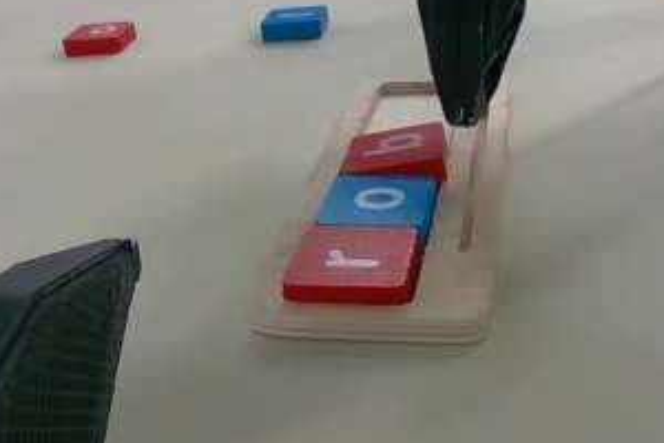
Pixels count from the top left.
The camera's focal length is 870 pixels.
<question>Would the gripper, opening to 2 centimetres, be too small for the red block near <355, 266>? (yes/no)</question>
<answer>yes</answer>
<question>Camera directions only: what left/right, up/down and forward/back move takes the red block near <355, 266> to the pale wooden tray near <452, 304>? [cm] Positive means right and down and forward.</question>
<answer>[2.2, 0.8, -0.6]</answer>
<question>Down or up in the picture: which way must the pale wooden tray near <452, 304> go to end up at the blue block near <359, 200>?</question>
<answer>up</answer>
